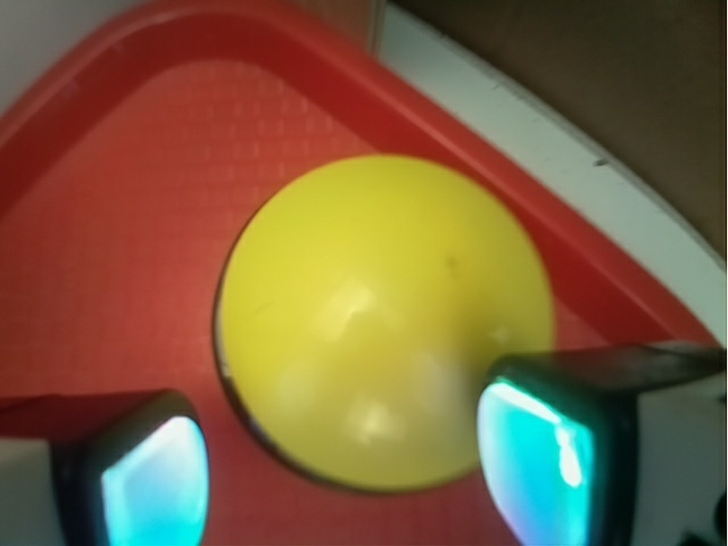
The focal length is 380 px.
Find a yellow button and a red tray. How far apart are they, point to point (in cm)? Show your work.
Yellow button: at (382, 279), depth ≈ 7.3 cm
Red tray: at (145, 148), depth ≈ 12.1 cm
Difference in the image plane ≈ 8.6 cm
Depth difference = 12.1 - 7.3 = 4.8 cm
Distance = √(difference in the image plane² + depth difference²) = √(8.6² + 4.8²) = 9.8 cm
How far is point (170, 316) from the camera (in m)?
0.110
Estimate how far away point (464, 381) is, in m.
0.071
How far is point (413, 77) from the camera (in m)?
0.136
